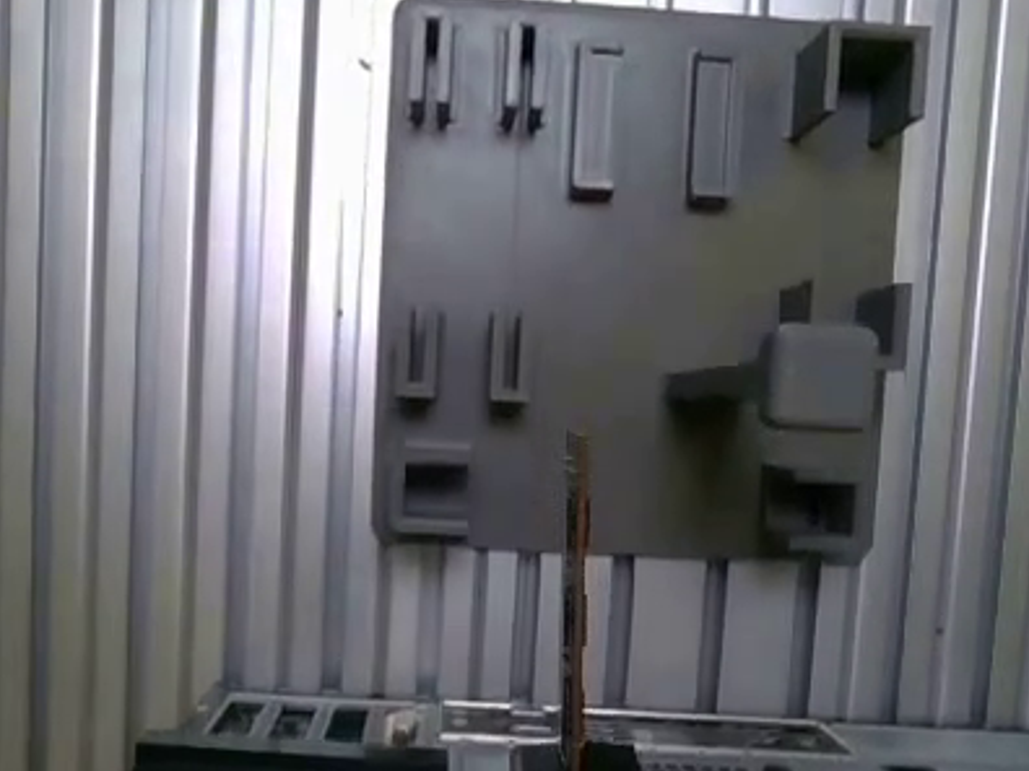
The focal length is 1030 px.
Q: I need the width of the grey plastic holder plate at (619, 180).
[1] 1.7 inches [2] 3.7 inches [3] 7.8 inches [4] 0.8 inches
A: [3] 7.8 inches
